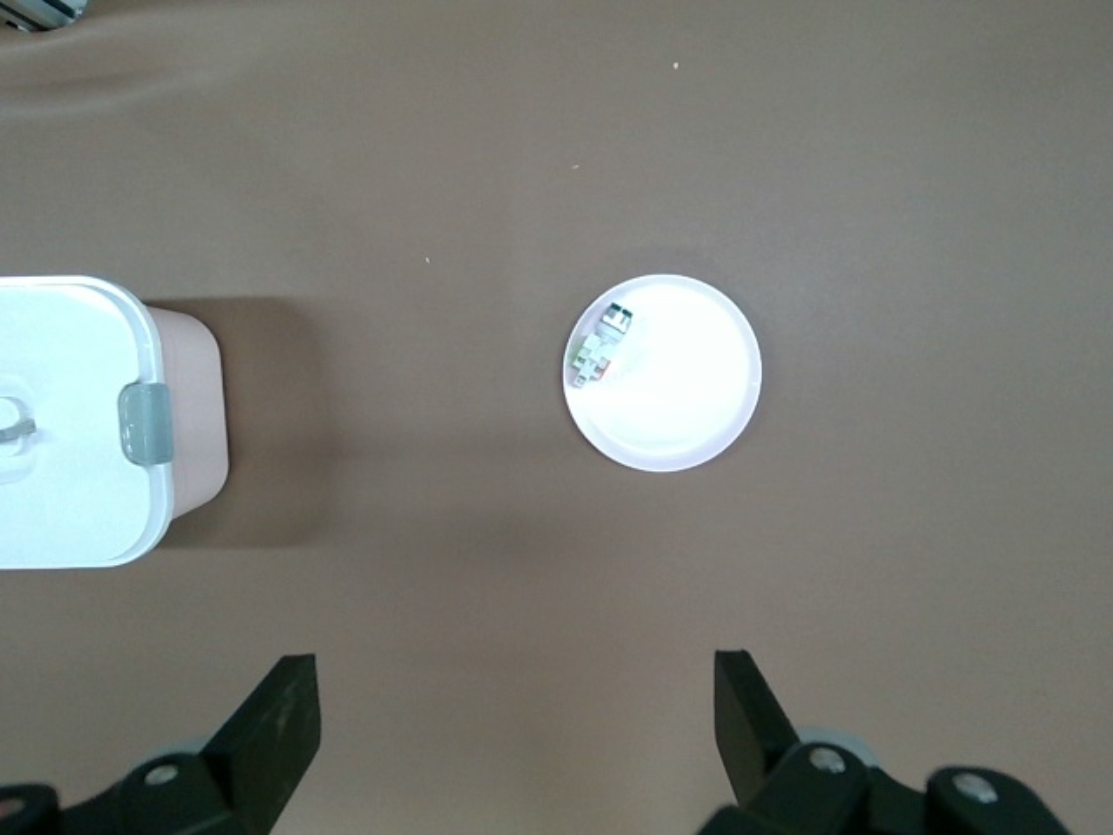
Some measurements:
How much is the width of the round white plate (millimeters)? 184
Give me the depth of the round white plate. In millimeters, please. 644
